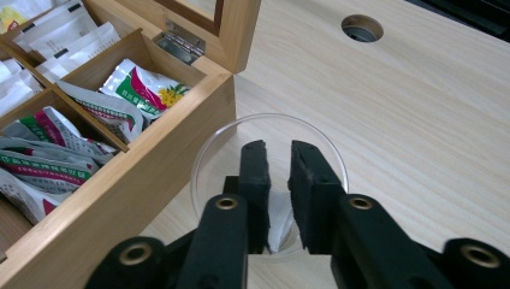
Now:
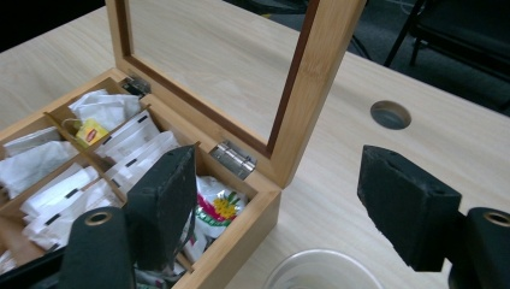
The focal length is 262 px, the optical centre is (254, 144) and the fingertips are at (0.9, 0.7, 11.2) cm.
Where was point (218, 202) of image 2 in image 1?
[164, 93]
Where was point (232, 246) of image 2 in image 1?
[175, 125]
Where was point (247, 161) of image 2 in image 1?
[195, 47]
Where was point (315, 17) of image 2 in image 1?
out of view
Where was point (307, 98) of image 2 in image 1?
out of view
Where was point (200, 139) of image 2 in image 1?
[142, 26]
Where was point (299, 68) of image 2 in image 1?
out of view
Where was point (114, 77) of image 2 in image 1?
out of view
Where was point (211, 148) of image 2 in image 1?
[154, 35]
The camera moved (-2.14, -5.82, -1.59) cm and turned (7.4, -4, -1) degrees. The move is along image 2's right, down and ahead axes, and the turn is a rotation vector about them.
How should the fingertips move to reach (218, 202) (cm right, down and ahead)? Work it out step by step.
Match in image 1: (164, 93)
Lens distortion: small
Without the rotation = (164, 93) rotated by (-7.4, 4, 1) degrees = (186, 127)
Parallax in y = 127 - 202 = -75 px
Pixels from centre = 127 - 144 = -17 px
Depth = (focal length * move down - pixels from centre * move ahead) / parallax = (262 * (-5.82) - (-17) * (-1.59)) / (-75) = (-1524.84 - 27.03) / (-75) = -1551.87 / (-75) = 20.7 cm
Right of the camera = (x - centre x) * depth / focal length = (218 - 254) * 20.7 / 262 = -2.8 cm
Down from the camera = (y - centre y) * depth / focal length = (202 - 144) * 20.7 / 262 = 4.6 cm
Offset = (right, down, depth) - fingertips = (-2.8, 4.6, 20.7) - (0.9, 0.7, 11.2) = (-3.7, 3.9, 9.5) cm
Between the fingers? no
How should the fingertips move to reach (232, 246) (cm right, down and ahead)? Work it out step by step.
Match in image 1: (175, 125)
Lens distortion: small
Without the rotation = (175, 125) rotated by (-7.4, 4, 1) degrees = (195, 158)
Parallax in y = 158 - 246 = -88 px
Pixels from centre = 158 - 144 = 14 px
Depth = (focal length * move down - pixels from centre * move ahead) / parallax = (262 * (-5.82) - 14 * (-1.59)) / (-88) = (-1524.84 - (-22.26)) / (-88) = -1502.58 / (-88) = 17.1 cm
Right of the camera = (x - centre x) * depth / focal length = (232 - 254) * 17.1 / 262 = -1.4 cm
Down from the camera = (y - centre y) * depth / focal length = (246 - 144) * 17.1 / 262 = 6.7 cm
Offset = (right, down, depth) - fingertips = (-1.4, 6.7, 17.1) - (0.9, 0.7, 11.2) = (-2.3, 6.0, 5.9) cm
Between the fingers? no
